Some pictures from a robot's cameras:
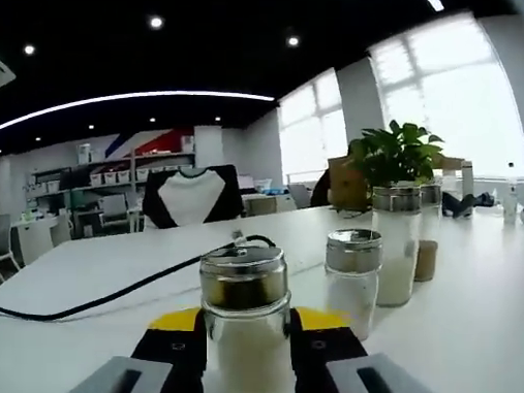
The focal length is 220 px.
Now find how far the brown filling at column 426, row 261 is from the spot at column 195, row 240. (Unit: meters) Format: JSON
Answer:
{"answer_m": 0.525}
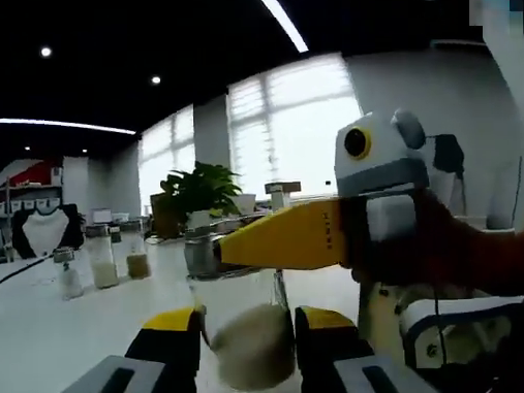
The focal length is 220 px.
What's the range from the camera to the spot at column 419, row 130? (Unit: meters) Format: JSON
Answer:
{"answer_m": 0.136}
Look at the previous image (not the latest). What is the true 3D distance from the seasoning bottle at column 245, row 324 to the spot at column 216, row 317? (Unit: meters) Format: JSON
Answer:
{"answer_m": 0.014}
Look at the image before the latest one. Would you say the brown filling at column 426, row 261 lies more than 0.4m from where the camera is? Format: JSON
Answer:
{"answer": false}
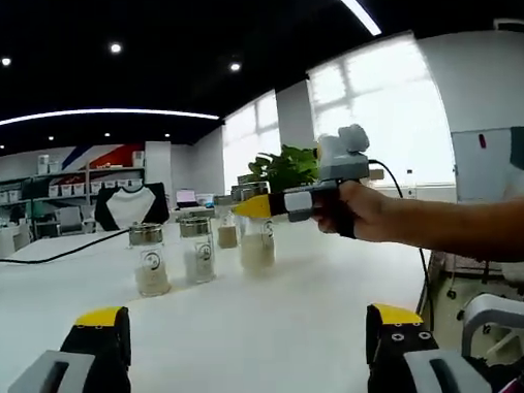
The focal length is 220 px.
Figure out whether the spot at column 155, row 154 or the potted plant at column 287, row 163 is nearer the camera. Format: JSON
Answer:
{"answer": "potted plant at column 287, row 163"}
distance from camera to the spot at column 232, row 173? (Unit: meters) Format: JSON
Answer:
{"answer_m": 4.341}
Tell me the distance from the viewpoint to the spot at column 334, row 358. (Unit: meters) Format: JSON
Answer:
{"answer_m": 0.111}
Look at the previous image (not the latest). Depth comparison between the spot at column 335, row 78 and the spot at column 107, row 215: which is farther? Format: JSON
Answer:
{"answer": "spot at column 107, row 215"}
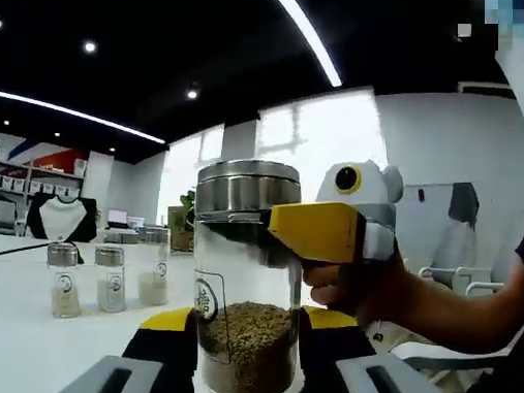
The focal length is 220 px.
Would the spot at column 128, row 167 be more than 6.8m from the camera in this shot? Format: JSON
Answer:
{"answer": false}
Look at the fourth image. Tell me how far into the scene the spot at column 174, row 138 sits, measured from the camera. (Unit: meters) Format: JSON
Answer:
{"answer_m": 4.157}
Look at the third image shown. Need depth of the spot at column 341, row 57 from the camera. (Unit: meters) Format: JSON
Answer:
{"answer_m": 2.342}
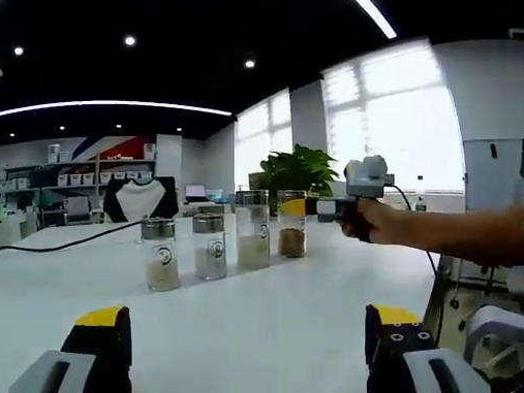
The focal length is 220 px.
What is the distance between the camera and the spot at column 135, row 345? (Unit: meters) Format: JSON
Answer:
{"answer_m": 0.118}
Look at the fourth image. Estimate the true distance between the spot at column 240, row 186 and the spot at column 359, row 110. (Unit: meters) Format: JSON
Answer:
{"answer_m": 2.798}
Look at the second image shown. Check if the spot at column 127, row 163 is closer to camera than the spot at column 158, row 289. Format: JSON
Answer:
{"answer": false}
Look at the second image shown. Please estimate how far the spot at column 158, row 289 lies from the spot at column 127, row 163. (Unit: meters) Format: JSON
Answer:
{"answer_m": 4.836}
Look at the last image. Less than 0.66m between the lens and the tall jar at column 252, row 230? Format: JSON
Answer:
{"answer": true}
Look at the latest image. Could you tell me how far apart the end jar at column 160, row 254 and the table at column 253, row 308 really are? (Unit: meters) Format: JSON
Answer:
{"answer_m": 0.124}
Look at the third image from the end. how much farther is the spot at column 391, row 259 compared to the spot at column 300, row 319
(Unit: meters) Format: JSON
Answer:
{"answer_m": 0.133}
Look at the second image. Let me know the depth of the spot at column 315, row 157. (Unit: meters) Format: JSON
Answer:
{"answer_m": 2.374}
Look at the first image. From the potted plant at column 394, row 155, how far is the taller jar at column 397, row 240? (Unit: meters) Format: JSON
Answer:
{"answer_m": 0.639}
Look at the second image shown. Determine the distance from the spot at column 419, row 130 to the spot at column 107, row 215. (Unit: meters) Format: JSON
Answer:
{"answer_m": 3.513}
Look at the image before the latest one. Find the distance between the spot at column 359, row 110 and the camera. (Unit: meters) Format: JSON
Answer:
{"answer_m": 2.360}
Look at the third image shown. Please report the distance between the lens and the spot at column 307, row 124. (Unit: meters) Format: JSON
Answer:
{"answer_m": 2.837}
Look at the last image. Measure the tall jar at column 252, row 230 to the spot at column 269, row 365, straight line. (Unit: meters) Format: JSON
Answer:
{"answer_m": 0.217}
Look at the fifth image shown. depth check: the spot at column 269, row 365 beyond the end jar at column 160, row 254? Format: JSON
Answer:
{"answer": false}
